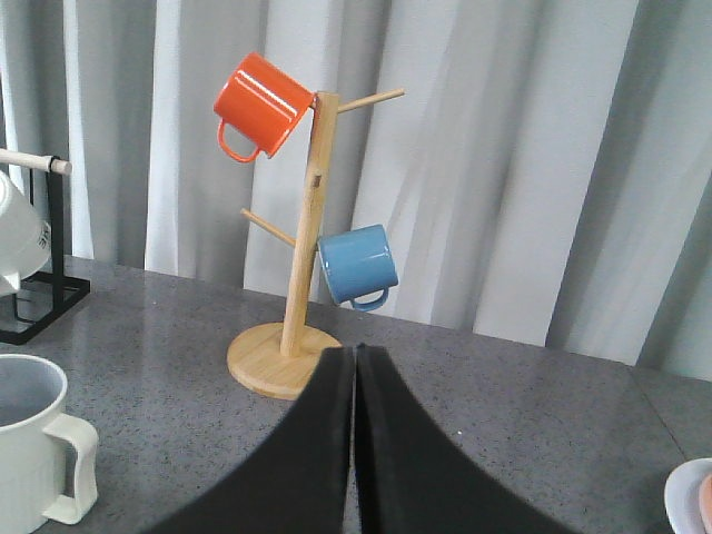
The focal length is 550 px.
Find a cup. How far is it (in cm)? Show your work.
Location: (357, 260)
Endpoints: (326, 279), (393, 262)
Size in pixels = √((393 − 326)² + (279 − 262)²) = 69 px
Real size ≈ 6.8 cm
Distance = focal length × real size / size in pixels = 550 × 6.8 / 69 = 54.2 cm
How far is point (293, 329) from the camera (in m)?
0.584
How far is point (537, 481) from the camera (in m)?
0.495
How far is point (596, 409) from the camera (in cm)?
61.6
